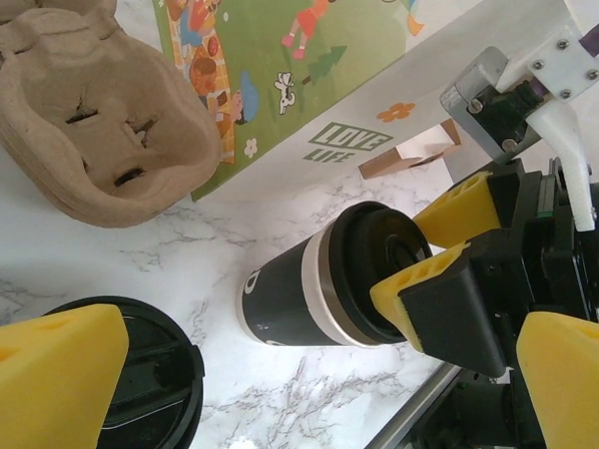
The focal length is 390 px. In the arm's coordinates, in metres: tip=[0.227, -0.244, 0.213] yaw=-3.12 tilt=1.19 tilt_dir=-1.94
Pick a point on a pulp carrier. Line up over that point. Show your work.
Pulp carrier: pixel (101, 118)
Spot straight below the gripper: (140, 369)
Gap right in the image: about -0.043 m
Gap up in the image: about 0.152 m
Image right, in the arm's axes = (cos(yaw), sin(yaw)) = (cos(-3.12), sin(-3.12)) = (-1.000, -0.022)
Image up, in the arm's axes = (-sin(yaw), cos(yaw)) = (0.022, -1.000)
Move = gap right * image right + gap up * image up = -0.043 * (-1.000, -0.022) + 0.152 * (0.022, -1.000) = (0.046, -0.151) m
Goal = tip + move = (0.227, -0.244) + (0.046, -0.151) = (0.273, -0.395) m
Distance to move = sqrt(0.046^2 + (-0.151)^2) = 0.158 m
Already lined up (within 0.02 m)? 0.158 >= 0.02, so no
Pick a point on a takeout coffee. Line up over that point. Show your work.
Takeout coffee: pixel (286, 303)
Spot straight below the gripper: (140, 369)
Gap right in the image: about 0.088 m
Gap up in the image: about 0.050 m
Image right, in the arm's axes = (cos(yaw), sin(yaw)) = (cos(-3.12), sin(-3.12)) = (-1.000, -0.022)
Image up, in the arm's axes = (-sin(yaw), cos(yaw)) = (0.022, -1.000)
Move = gap right * image right + gap up * image up = 0.088 * (-1.000, -0.022) + 0.050 * (0.022, -1.000) = (-0.087, -0.052) m
Goal = tip + move = (0.227, -0.244) + (-0.087, -0.052) = (0.140, -0.296) m
Distance to move = sqrt((-0.087)^2 + (-0.052)^2) = 0.101 m
Already lined up (within 0.02 m)? 0.101 >= 0.02, so no
